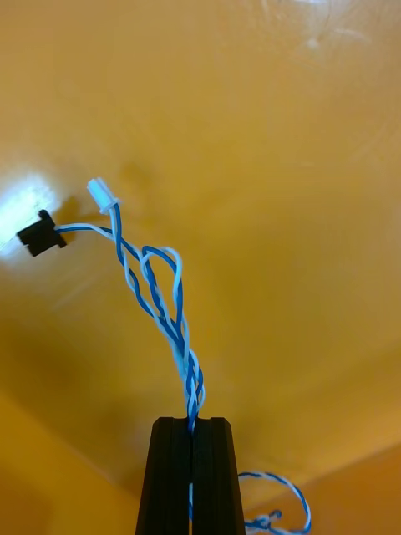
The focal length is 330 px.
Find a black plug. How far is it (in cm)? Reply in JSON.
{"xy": [39, 234], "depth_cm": 9.8}
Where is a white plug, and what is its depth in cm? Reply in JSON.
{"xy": [102, 193], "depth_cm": 9.3}
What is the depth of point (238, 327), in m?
0.117
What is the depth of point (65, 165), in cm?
9.5
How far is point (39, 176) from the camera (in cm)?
9.7
